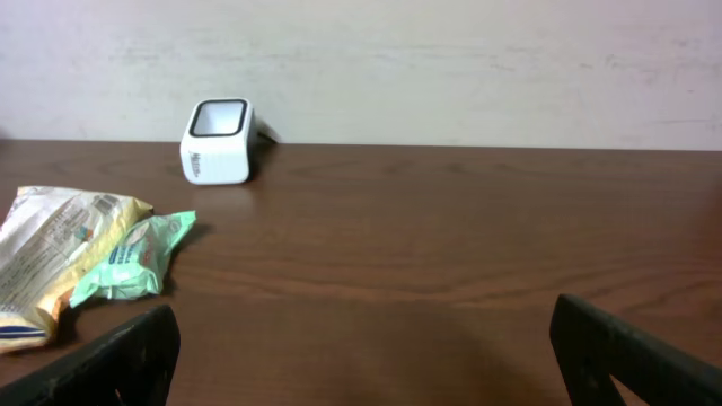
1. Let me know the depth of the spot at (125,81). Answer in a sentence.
I'd estimate 0.585 m.
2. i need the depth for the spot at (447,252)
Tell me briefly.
0.372 m from the camera.
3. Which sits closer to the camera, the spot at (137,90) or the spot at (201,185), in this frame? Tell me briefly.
the spot at (201,185)
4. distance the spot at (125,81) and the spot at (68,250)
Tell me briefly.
approx 0.371 m
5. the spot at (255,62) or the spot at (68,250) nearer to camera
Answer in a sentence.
The spot at (68,250) is the nearer one.
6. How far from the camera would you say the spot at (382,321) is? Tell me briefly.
Around 0.298 m.
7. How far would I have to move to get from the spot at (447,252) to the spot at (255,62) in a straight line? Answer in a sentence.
I'd say 0.402 m.
